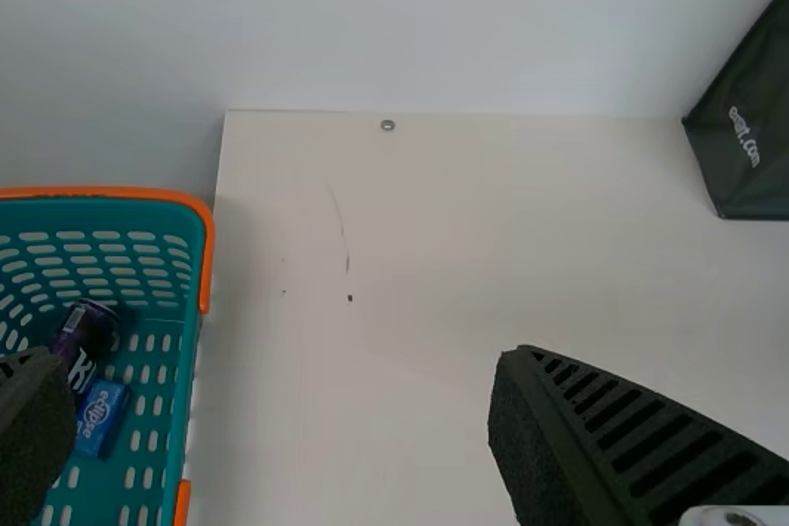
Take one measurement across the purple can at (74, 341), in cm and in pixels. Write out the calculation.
Physical span ~ 5.2 cm
Opposite edges: (57, 331), (103, 358)
Span in the image = sqrt((103 - 57)**2 + (358 - 331)**2) = 53 px
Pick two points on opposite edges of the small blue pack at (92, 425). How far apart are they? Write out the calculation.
Physical span ~ 7.5 cm
Opposite edges: (79, 452), (114, 382)
Span in the image = sqrt((114 - 79)**2 + (452 - 382)**2) = 78 px
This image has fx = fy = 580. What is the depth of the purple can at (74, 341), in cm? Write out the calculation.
Depth = focal length * physical span / span in the image = 580 * 5.2 / 53 = 56.9 cm
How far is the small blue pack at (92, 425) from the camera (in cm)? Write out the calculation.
Depth = focal length * physical span / span in the image = 580 * 7.5 / 78 = 55.8 cm
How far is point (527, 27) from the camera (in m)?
0.511
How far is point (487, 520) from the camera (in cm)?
41.8
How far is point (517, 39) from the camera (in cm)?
52.3
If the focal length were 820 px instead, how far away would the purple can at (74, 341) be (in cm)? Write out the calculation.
Depth = focal length * physical span / span in the image = 820 * 5.2 / 53 = 80.5 cm
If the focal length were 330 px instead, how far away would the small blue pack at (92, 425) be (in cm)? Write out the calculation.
Depth = focal length * physical span / span in the image = 330 * 7.5 / 78 = 31.7 cm
